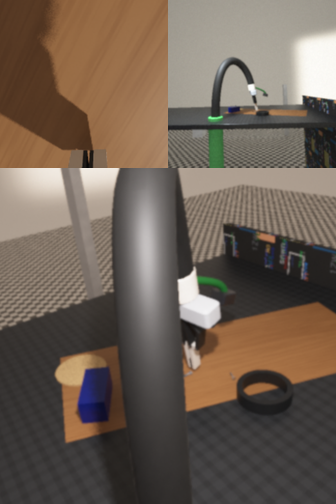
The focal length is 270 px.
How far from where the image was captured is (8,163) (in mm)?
147

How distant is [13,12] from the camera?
0.125m

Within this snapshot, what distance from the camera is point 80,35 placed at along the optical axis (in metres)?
0.124

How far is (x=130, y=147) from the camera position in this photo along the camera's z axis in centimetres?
13.6
